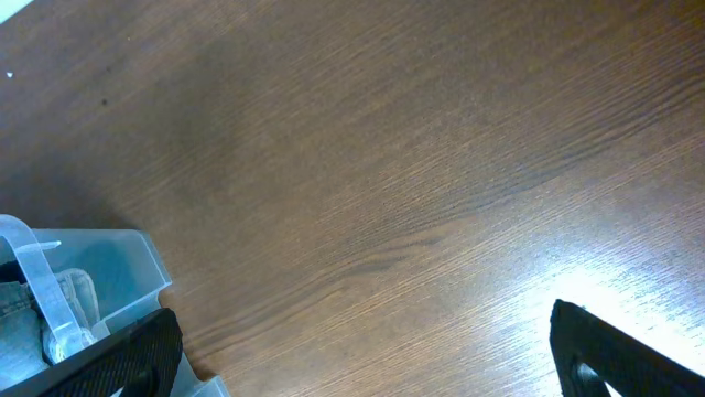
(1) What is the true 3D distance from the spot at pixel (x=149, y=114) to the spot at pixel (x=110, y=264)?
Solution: 15.1 centimetres.
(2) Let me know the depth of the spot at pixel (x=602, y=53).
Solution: 30.9 centimetres.
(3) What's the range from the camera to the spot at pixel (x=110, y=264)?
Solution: 33.0 centimetres.
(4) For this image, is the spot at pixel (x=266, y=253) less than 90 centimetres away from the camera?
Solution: Yes.
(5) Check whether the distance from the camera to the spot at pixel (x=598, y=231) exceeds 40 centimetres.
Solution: No.
